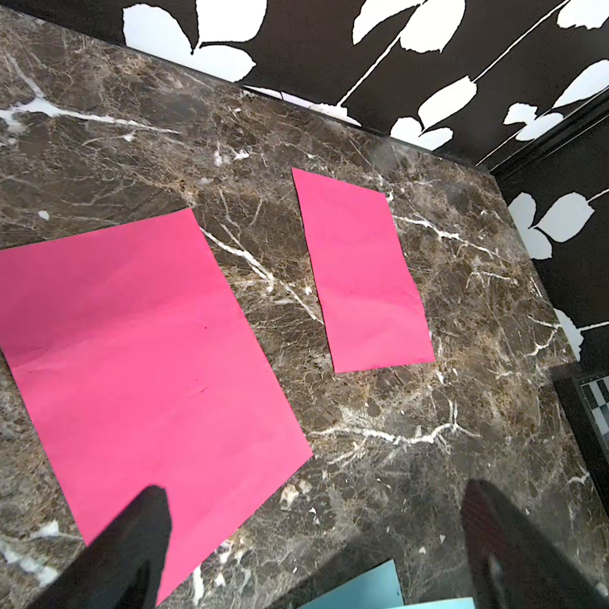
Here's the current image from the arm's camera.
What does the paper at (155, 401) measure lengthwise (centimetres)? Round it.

21 cm

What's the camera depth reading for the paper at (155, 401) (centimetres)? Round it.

25 cm

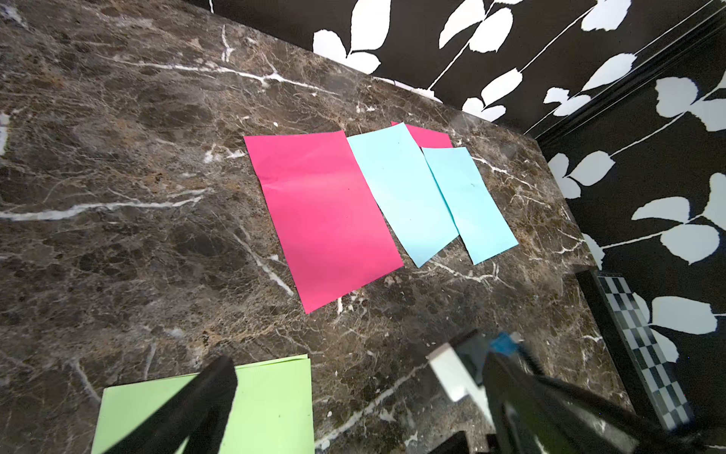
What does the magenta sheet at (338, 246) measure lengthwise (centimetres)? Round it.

21 cm

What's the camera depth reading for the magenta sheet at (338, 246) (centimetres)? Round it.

31 cm

